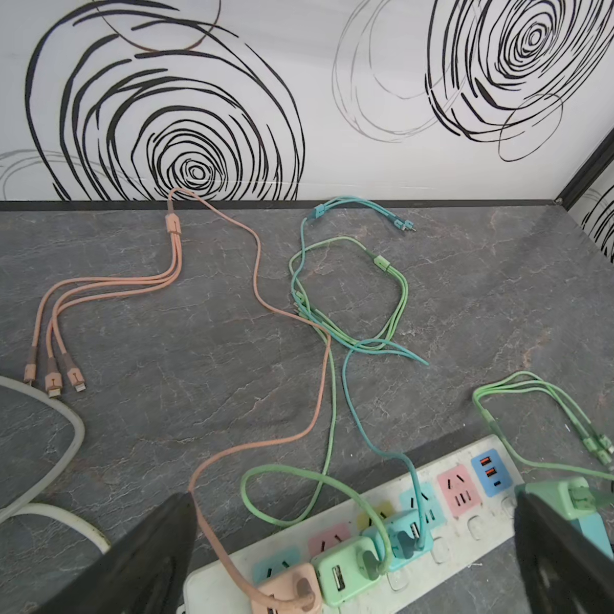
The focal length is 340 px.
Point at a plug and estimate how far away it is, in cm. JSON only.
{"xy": [346, 568], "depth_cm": 22.1}
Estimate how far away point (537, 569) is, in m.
0.08
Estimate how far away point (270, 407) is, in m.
0.34
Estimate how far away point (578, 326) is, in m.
0.54
